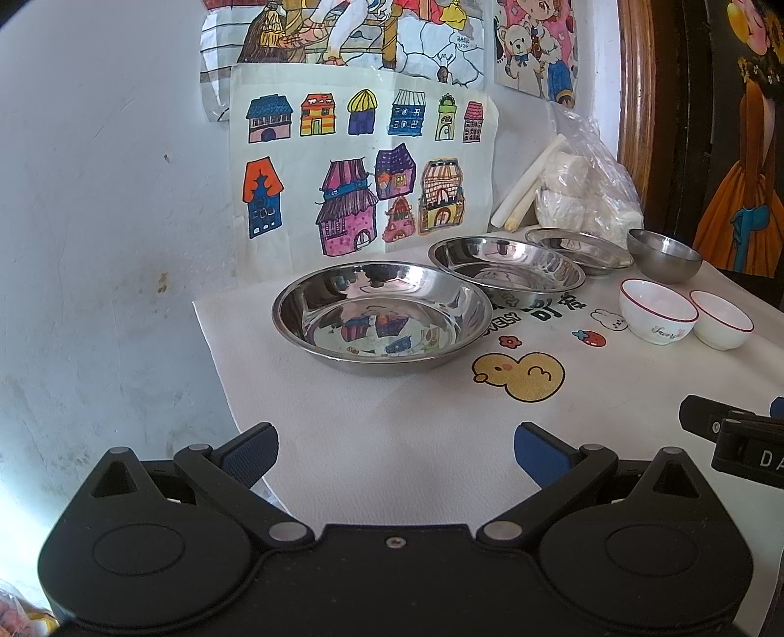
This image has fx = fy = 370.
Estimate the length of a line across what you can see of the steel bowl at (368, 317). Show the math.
Physical size: about 15.9 cm
Edge pixels: (272, 318), (491, 318)
Size in the image = 491 - 272 = 219 px
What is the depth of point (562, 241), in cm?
49.9
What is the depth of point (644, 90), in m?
0.477
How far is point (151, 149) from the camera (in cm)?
24.9
